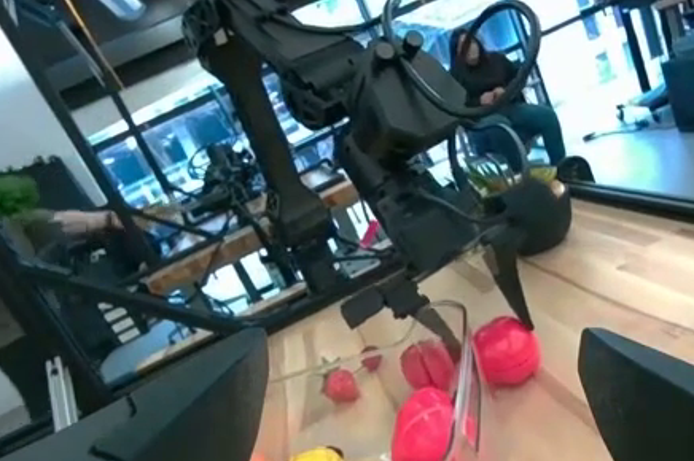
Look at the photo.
Gripper-view vertical move to the strawberry at <339, 390> = down
TCP lateral offset to the strawberry at <339, 390> = 5.7 cm left
